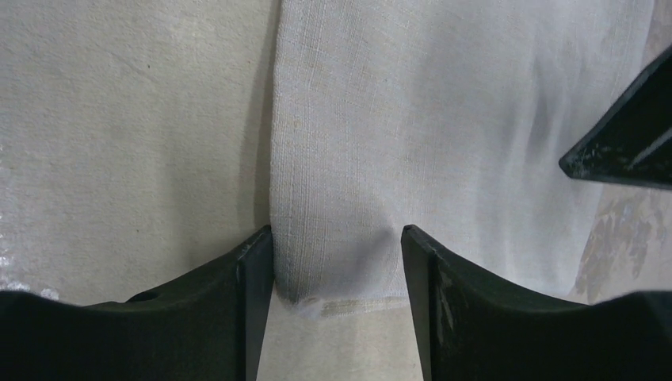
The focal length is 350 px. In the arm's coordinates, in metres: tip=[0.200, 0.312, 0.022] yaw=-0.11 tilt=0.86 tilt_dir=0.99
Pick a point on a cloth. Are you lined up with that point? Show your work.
Cloth: pixel (440, 94)
Where the gripper would land, going straight down: (325, 224)
Gap right in the picture ≈ 0.069 m
Gap up in the picture ≈ 0.063 m
Picture right, in the arm's axes = (cos(yaw), sin(yaw)) = (cos(-0.11), sin(-0.11)) = (0.994, -0.110)
Picture up, in the arm's axes = (-sin(yaw), cos(yaw)) = (0.110, 0.994)
Move = gap right × picture right + gap up × picture up = 0.069 × (0.994, -0.110) + 0.063 × (0.110, 0.994) = (0.076, 0.055) m
Target = tip + move = (0.200, 0.312) + (0.076, 0.055) = (0.276, 0.367) m
Length of the move = √(0.076² + 0.055²) = 0.094 m
Lined up (within 0.02 m)? 0.094 ≥ 0.02, so no
